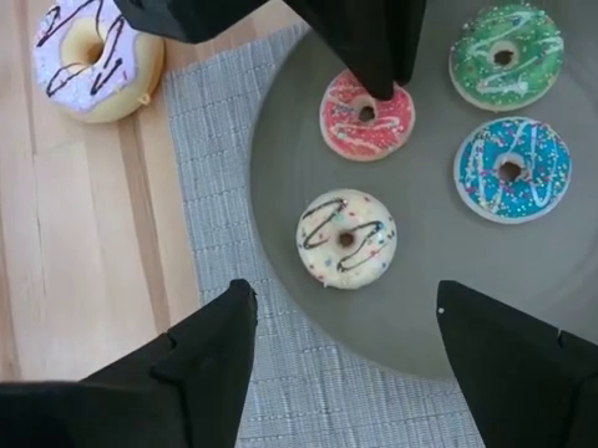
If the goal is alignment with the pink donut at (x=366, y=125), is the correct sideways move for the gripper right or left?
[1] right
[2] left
[1]

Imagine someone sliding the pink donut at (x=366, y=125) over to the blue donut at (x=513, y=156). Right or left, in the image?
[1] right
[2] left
[1]

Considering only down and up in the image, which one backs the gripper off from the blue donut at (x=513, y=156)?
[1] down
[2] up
[1]

